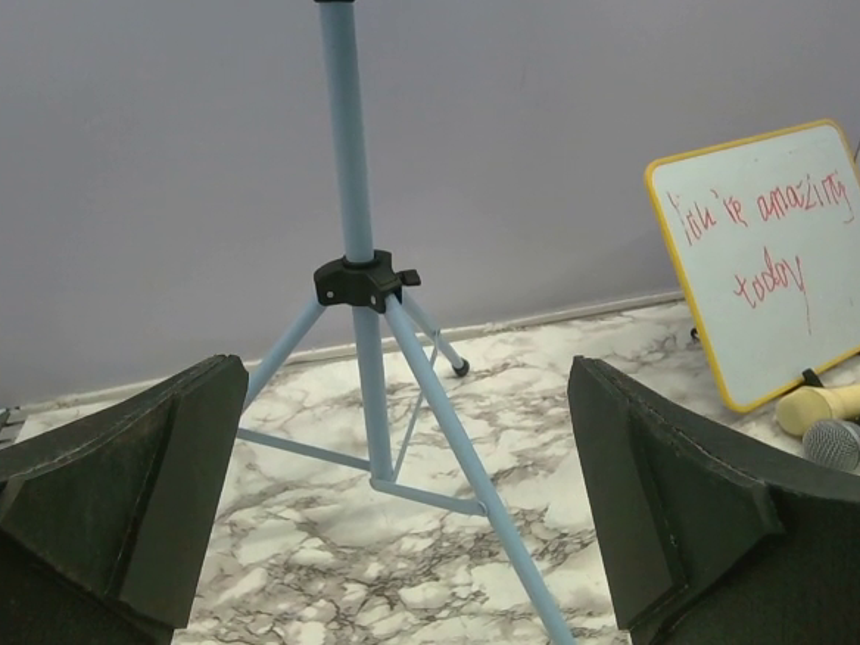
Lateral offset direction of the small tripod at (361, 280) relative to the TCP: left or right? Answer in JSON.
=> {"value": "left"}
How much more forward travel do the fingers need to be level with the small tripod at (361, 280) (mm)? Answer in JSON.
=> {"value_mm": 174}
